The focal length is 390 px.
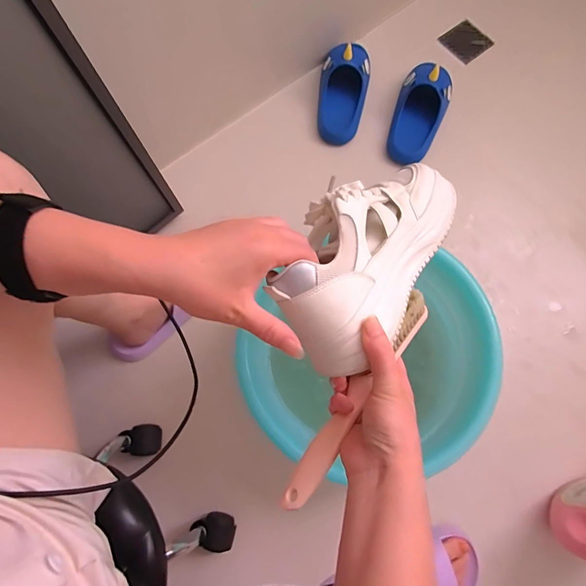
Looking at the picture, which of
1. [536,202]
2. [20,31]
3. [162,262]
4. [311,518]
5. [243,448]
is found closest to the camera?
[162,262]

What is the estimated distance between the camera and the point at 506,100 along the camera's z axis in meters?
0.86

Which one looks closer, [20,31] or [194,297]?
[194,297]

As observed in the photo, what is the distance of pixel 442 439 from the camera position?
1.826 ft

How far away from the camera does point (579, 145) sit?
824 millimetres

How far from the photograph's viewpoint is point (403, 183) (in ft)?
1.28

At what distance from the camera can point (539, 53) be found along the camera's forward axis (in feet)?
2.94

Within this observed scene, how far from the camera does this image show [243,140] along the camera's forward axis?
0.84 meters

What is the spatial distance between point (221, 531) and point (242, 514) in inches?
1.69

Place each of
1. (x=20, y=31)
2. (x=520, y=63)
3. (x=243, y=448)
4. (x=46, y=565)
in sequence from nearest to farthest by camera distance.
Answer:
(x=46, y=565), (x=20, y=31), (x=243, y=448), (x=520, y=63)

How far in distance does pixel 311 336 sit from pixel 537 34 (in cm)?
103.5

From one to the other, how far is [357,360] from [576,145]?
0.84 m

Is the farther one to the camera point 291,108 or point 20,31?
point 291,108

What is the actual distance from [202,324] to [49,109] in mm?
411

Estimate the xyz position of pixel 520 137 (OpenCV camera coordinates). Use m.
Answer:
(0.492, -0.335, 0.835)

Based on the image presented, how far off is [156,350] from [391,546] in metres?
0.57

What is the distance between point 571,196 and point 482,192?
0.597ft

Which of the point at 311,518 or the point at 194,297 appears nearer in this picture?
the point at 194,297

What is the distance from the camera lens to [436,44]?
906mm

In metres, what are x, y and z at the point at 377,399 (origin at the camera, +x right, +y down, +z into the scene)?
(0.064, 0.080, 0.291)

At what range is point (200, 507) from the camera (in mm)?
624

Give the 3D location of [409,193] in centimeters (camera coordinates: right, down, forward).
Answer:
(11.5, -9.8, 38.1)

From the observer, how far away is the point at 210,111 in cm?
94.6
